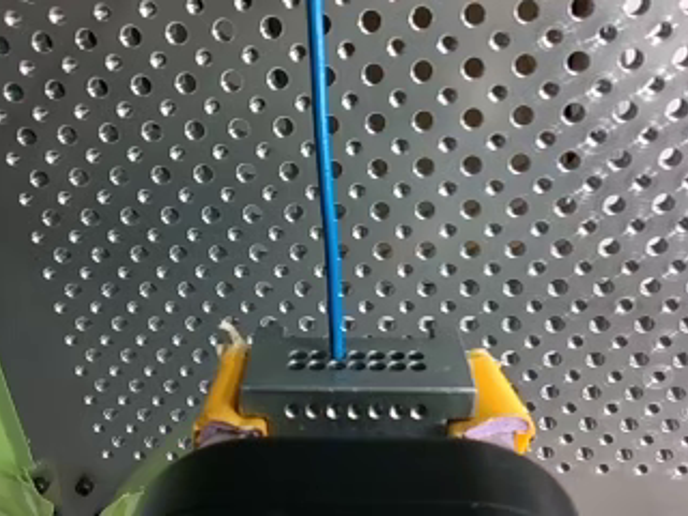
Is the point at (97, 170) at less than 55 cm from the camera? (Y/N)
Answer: Y
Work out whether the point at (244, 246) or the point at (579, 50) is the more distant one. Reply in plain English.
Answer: The more distant is the point at (244, 246).
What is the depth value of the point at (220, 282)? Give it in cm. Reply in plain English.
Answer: Its depth is about 32.1 cm.
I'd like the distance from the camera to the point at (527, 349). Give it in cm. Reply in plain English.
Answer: About 31.4 cm from the camera.
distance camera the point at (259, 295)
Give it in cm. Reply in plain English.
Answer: It's about 32.0 cm away.
